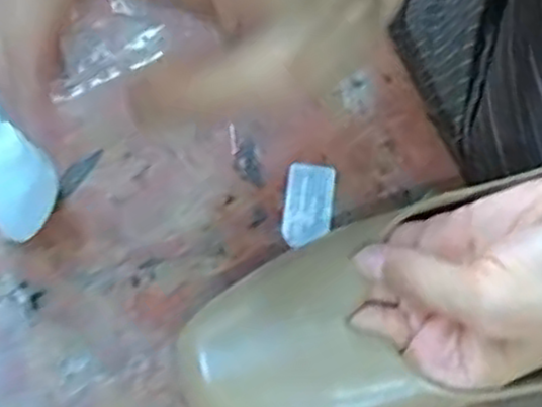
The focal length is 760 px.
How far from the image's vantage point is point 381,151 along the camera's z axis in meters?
0.348

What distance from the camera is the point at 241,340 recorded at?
11.29 inches

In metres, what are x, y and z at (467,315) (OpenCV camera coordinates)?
(0.061, 0.035, 0.235)

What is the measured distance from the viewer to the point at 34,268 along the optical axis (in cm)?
32.3

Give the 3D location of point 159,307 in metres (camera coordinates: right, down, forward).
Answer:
(-0.046, 0.043, 0.317)

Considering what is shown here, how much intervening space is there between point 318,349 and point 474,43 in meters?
0.235

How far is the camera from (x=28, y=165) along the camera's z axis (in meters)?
0.290

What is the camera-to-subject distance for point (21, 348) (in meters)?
0.308

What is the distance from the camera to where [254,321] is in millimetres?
290

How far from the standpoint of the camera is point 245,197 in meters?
0.339

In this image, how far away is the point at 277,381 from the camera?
27.9cm

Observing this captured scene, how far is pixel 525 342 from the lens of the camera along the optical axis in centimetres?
23.9

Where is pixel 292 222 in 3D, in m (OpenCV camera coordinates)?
(0.010, 0.008, 0.333)

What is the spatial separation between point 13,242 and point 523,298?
21.0 centimetres

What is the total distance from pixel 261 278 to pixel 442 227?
0.072 meters

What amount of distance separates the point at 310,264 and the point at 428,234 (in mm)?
47
